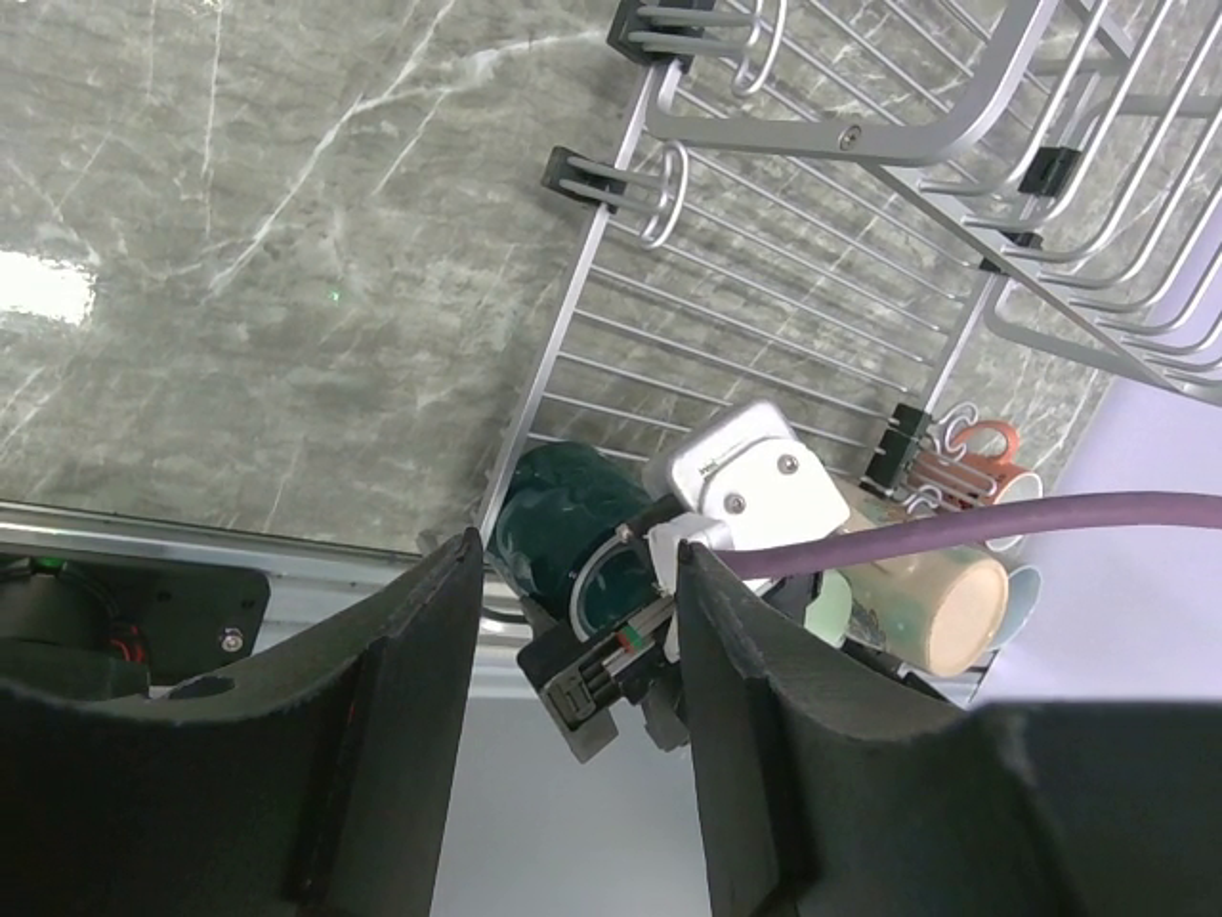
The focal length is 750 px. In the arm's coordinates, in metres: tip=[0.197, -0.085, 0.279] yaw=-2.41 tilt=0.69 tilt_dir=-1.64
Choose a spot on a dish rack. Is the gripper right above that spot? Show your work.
Dish rack: at (812, 214)
Spot straight below the gripper: (318, 299)
Gap right in the picture ≈ 0.312 m
Gap up in the picture ≈ 0.026 m
Picture right, in the arm's axes = (cos(yaw), sin(yaw)) = (cos(-2.41), sin(-2.41)) = (-0.744, -0.668)
Picture up, in the arm's axes = (-sin(yaw), cos(yaw)) = (0.668, -0.744)
Move = gap right * picture right + gap up * picture up = 0.312 * (-0.744, -0.668) + 0.026 * (0.668, -0.744) = (-0.215, -0.228) m
Goal = tip + move = (0.197, -0.085) + (-0.215, -0.228) = (-0.018, -0.313) m
Distance to move = sqrt((-0.215)^2 + (-0.228)^2) = 0.313 m
Lined up (within 0.02 m)? 0.313 >= 0.02, so no
